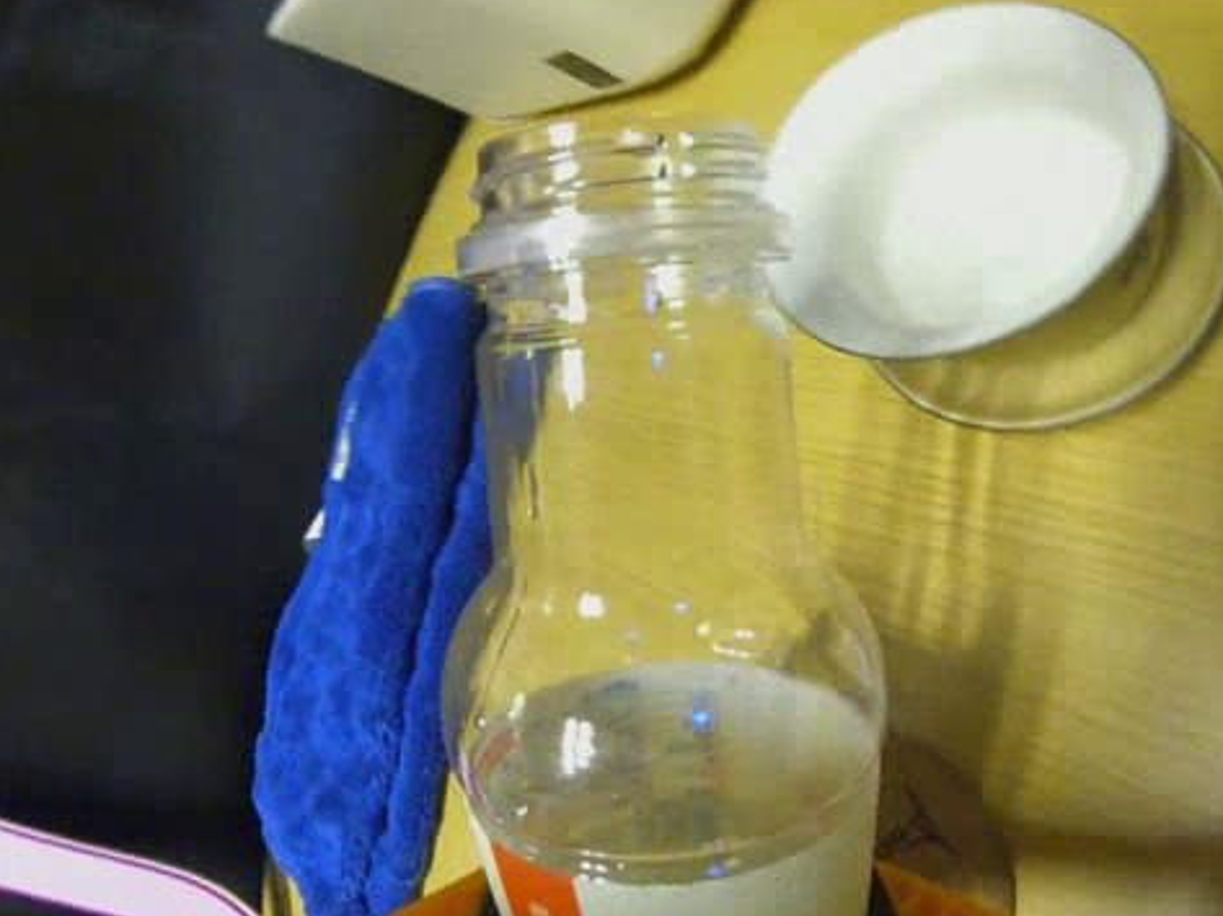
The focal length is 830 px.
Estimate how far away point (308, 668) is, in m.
0.382
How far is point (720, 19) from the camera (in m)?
0.266
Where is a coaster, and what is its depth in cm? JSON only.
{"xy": [947, 831], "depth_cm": 15.1}
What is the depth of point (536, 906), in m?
0.095
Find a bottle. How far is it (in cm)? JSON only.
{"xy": [668, 630], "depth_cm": 8.8}
